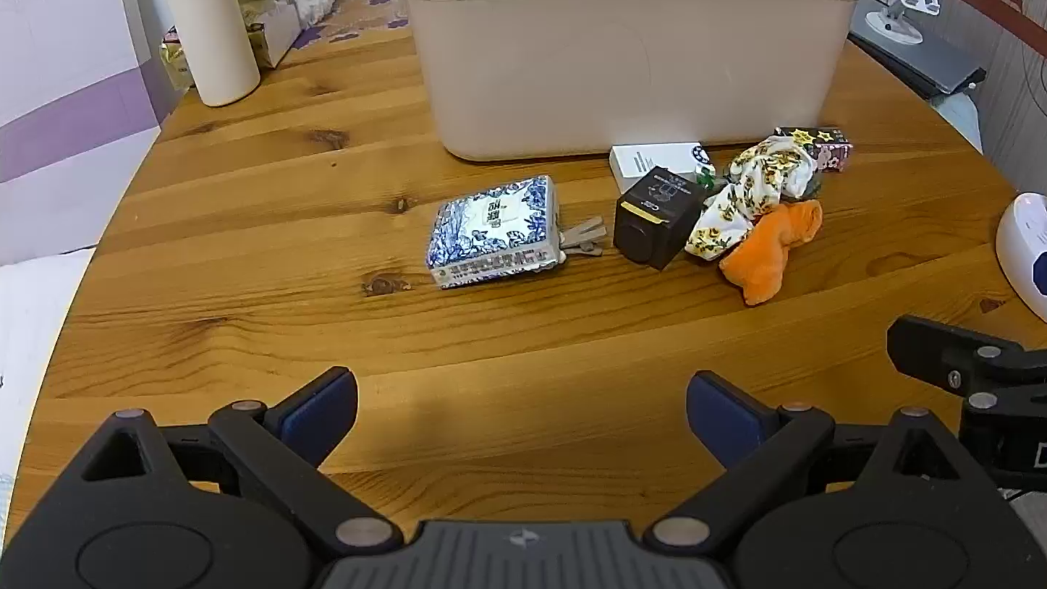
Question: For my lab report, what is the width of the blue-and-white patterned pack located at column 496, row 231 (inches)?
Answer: ~2.6 inches

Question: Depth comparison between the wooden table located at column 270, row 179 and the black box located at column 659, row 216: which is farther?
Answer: the wooden table

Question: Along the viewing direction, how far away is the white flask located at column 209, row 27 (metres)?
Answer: ~0.393 metres

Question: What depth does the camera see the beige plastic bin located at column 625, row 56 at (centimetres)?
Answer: ~28.3 centimetres

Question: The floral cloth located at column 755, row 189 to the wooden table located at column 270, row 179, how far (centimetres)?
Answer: ~31.6 centimetres

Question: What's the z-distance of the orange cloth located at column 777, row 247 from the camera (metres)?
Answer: ~0.244 metres

